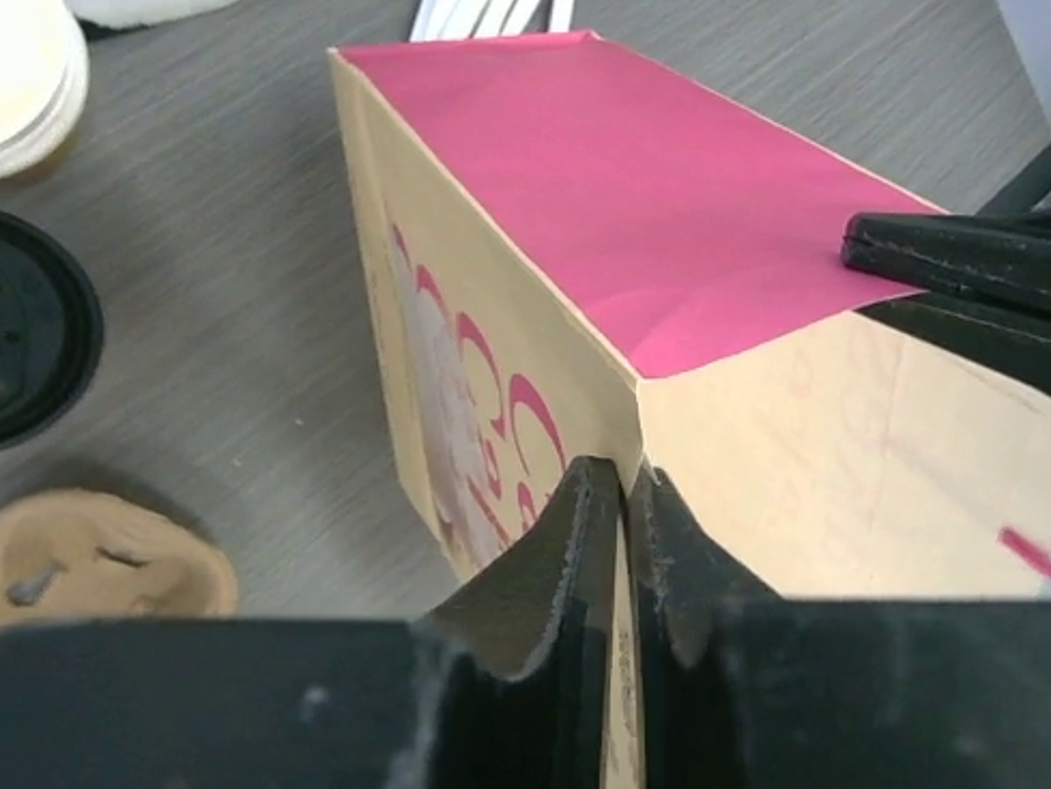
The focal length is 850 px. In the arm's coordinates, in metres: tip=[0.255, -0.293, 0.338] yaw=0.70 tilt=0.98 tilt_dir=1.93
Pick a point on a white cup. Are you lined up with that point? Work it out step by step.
White cup: at (18, 50)
Spot straight below the gripper: (524, 456)
Gap right in the picture ≈ -0.120 m
Gap up in the picture ≈ 0.122 m
Picture right, in the arm's axes = (cos(yaw), sin(yaw)) = (cos(0.70), sin(0.70)) = (0.765, 0.644)
Picture up, in the arm's axes = (-sin(yaw), cos(yaw)) = (-0.644, 0.765)
Move = gap right × picture right + gap up × picture up = -0.120 × (0.765, 0.644) + 0.122 × (-0.644, 0.765) = (-0.170, 0.016) m
New position = tip + move = (0.255, -0.293) + (-0.170, 0.016) = (0.085, -0.277) m
Length of the move = √((-0.170)² + 0.016²) = 0.171 m
Lined up (within 0.02 m)? 0.171 ≥ 0.02, so no
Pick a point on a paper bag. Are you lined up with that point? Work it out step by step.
Paper bag: at (605, 271)
Spot straight below the gripper: (524, 456)
Gap right in the picture ≈ -0.003 m
Gap up in the picture ≈ 0.035 m
Picture right, in the arm's axes = (cos(yaw), sin(yaw)) = (cos(0.70), sin(0.70)) = (0.765, 0.644)
Picture up, in the arm's axes = (-sin(yaw), cos(yaw)) = (-0.644, 0.765)
Move = gap right × picture right + gap up × picture up = -0.003 × (0.765, 0.644) + 0.035 × (-0.644, 0.765) = (-0.025, 0.025) m
New position = tip + move = (0.255, -0.293) + (-0.025, 0.025) = (0.230, -0.268) m
Length of the move = √((-0.025)² + 0.025²) = 0.035 m
Lined up (within 0.02 m)? 0.035 ≥ 0.02, so no
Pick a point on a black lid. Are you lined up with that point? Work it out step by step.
Black lid: at (22, 302)
Spot straight below the gripper: (524, 456)
Gap right in the picture ≈ -0.122 m
Gap up in the picture ≈ 0.045 m
Picture right, in the arm's axes = (cos(yaw), sin(yaw)) = (cos(0.70), sin(0.70)) = (0.765, 0.644)
Picture up, in the arm's axes = (-sin(yaw), cos(yaw)) = (-0.644, 0.765)
Move = gap right × picture right + gap up × picture up = -0.122 × (0.765, 0.644) + 0.045 × (-0.644, 0.765) = (-0.122, -0.044) m
New position = tip + move = (0.255, -0.293) + (-0.122, -0.044) = (0.133, -0.337) m
Length of the move = √((-0.122)² + (-0.044)²) = 0.130 m
Lined up (within 0.02 m)? 0.130 ≥ 0.02, so no
